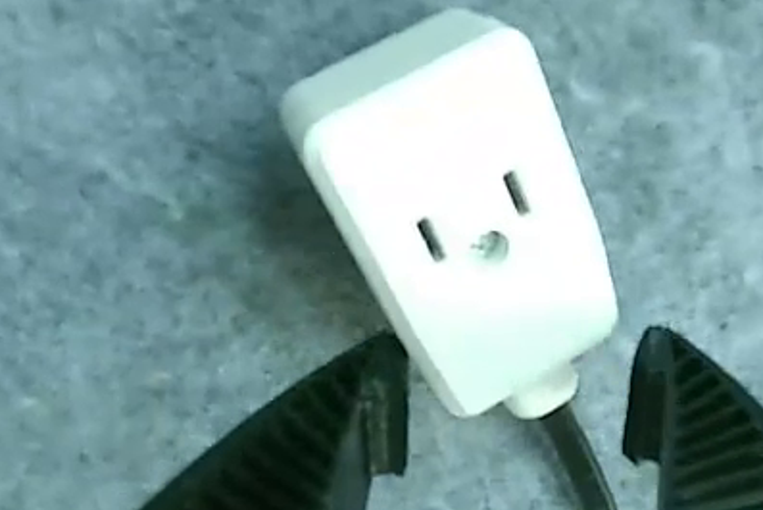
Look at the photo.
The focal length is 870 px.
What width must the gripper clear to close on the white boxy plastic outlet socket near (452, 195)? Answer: 2.9 cm.
